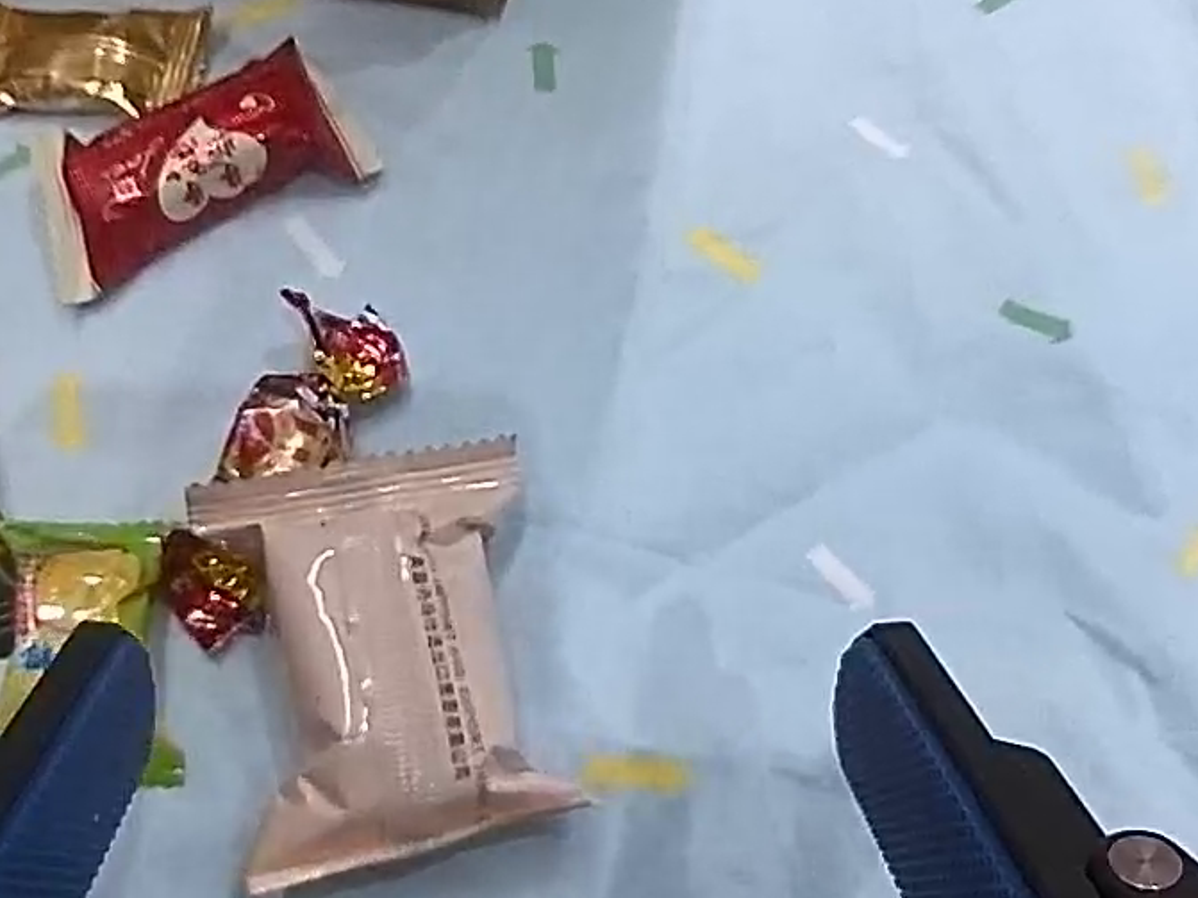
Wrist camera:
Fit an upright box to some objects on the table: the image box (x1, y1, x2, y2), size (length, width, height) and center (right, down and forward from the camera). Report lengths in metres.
- red snack packet: [39, 41, 379, 303]; [0.062, 0.027, 0.018]; [-0.073, -0.050, 0.188] m

